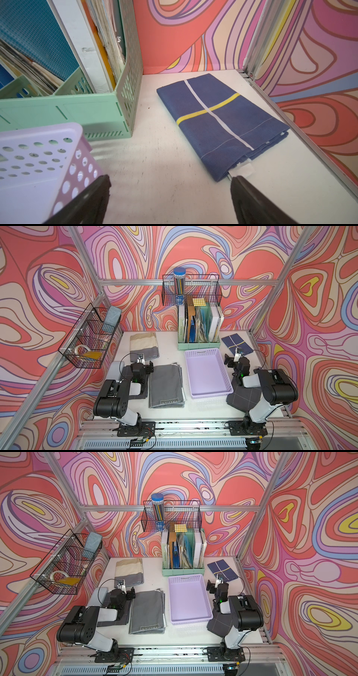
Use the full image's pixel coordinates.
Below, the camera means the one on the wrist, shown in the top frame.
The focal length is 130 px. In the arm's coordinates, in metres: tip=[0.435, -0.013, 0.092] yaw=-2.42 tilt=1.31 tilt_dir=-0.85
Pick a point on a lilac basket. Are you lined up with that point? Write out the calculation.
Lilac basket: pixel (38, 155)
Going straight down, the gripper lands at: (174, 212)
Gap right in the image ≈ -0.171 m
Gap up in the image ≈ 0.045 m
Image right, in the arm's axes = (cos(yaw), sin(yaw)) = (cos(-2.42), sin(-2.42)) = (-0.751, -0.661)
Image up, in the arm's axes = (-sin(yaw), cos(yaw)) = (0.661, -0.751)
Move = gap right · image right + gap up · image up = -0.171 · (-0.751, -0.661) + 0.045 · (0.661, -0.751) = (0.158, 0.079) m
New position = tip + move = (0.435, -0.013) + (0.158, 0.079) = (0.593, 0.066) m
Distance to move = √(0.158² + 0.079²) = 0.177 m
Lined up (within 0.02 m)? 0.177 ≥ 0.02, so no
